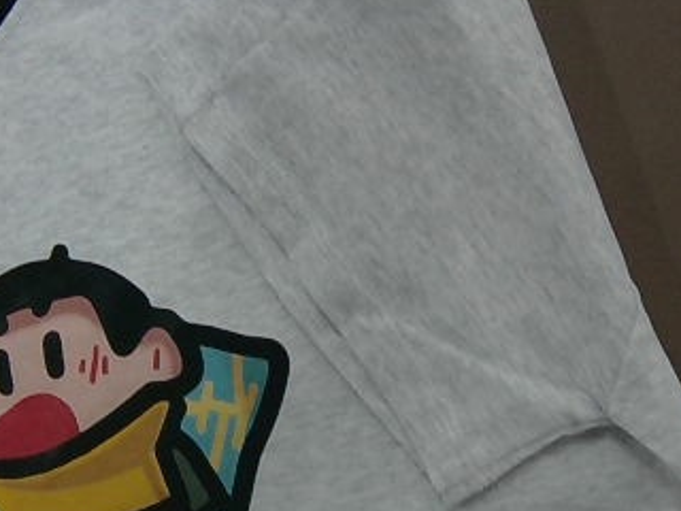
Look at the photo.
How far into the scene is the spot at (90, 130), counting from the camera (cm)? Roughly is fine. It's 41 cm away.
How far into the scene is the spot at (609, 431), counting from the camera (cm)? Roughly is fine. It's 32 cm away.
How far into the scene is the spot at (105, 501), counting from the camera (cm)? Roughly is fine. It's 40 cm away.
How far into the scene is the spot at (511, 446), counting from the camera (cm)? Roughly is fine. It's 33 cm away.
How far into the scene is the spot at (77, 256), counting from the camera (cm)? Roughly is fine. It's 41 cm away.
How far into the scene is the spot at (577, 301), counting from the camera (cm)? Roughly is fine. It's 33 cm away.
